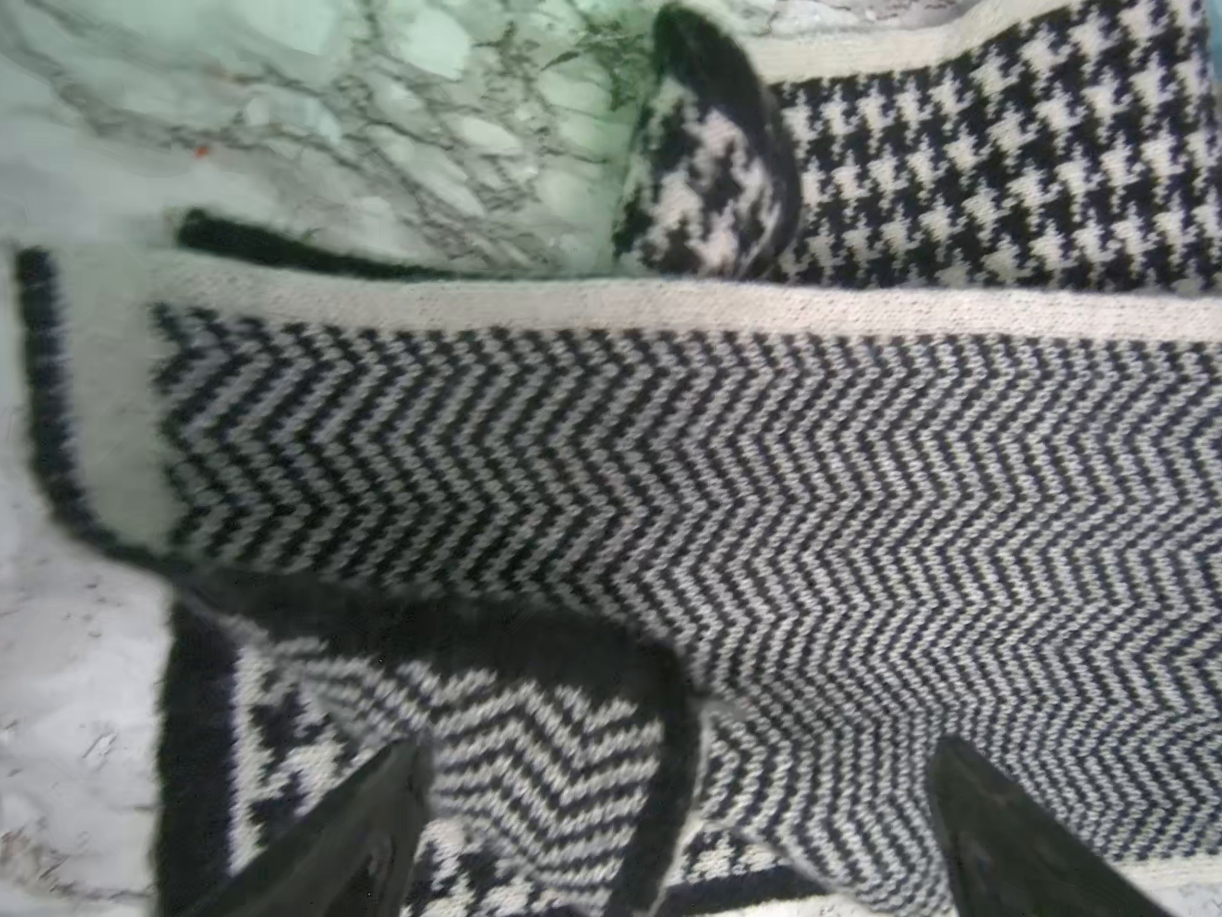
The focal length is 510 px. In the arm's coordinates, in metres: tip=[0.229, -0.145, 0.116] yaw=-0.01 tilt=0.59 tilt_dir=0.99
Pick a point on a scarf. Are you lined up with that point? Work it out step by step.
Scarf: at (801, 475)
Where the gripper would land: (588, 641)
Gap right in the image ≈ 0.070 m
Gap up in the image ≈ 0.050 m
Image right, in the arm's axes = (cos(yaw), sin(yaw)) = (cos(-0.01), sin(-0.01)) = (1.000, -0.010)
Image up, in the arm's axes = (-sin(yaw), cos(yaw)) = (0.010, 1.000)
Move = gap right × image right + gap up × image up = 0.070 × (1.000, -0.010) + 0.050 × (0.010, 1.000) = (0.071, 0.049) m
Goal = tip + move = (0.229, -0.145) + (0.071, 0.049) = (0.300, -0.096) m
Length of the move = √(0.071² + 0.049²) = 0.086 m
Lined up (within 0.02 m)? 0.086 ≥ 0.02, so no
